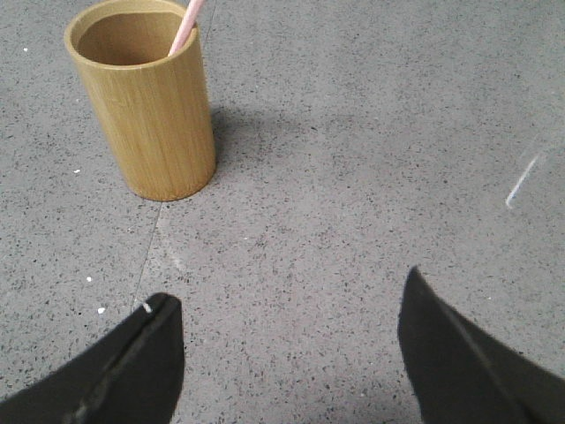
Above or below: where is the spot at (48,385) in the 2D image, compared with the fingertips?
Below.
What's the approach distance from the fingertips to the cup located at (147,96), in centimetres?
17.6 centimetres.
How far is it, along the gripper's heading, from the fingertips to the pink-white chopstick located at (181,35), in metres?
0.197 metres.
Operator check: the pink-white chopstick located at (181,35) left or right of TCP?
Left.
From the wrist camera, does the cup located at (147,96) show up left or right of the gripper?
Left.
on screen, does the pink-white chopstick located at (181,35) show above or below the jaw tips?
Above.
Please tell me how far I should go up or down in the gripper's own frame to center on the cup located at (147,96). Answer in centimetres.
3.7 centimetres up.
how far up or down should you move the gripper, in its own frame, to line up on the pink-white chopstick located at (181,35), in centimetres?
7.2 centimetres up.
